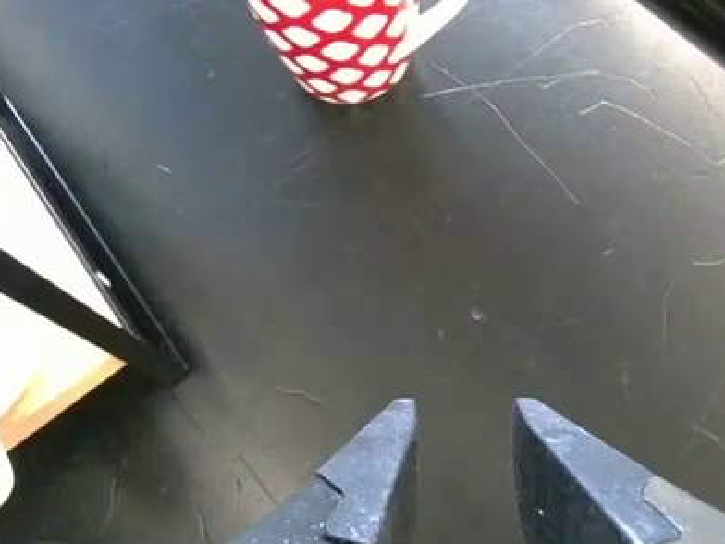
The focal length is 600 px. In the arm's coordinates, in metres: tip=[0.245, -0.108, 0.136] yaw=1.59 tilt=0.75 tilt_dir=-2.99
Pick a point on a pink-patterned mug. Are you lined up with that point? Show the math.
Pink-patterned mug: pixel (343, 39)
Spot straight below the gripper: (490, 512)
Error right in the image: about -0.052 m
Error up in the image: about 0.188 m
Image right, in the arm's axes = (cos(yaw), sin(yaw)) = (cos(1.59), sin(1.59)) = (-0.019, 1.000)
Image up, in the arm's axes = (-sin(yaw), cos(yaw)) = (-1.000, -0.019)
Move = error right * image right + error up * image up = -0.052 * (-0.019, 1.000) + 0.188 * (-1.000, -0.019) = (-0.187, -0.056) m
New position = tip + move = (0.245, -0.108) + (-0.187, -0.056) = (0.058, -0.164) m
Length of the move = sqrt((-0.187)^2 + (-0.056)^2) = 0.195 m
Lined up (within 0.02 m)? 0.195 >= 0.02, so no
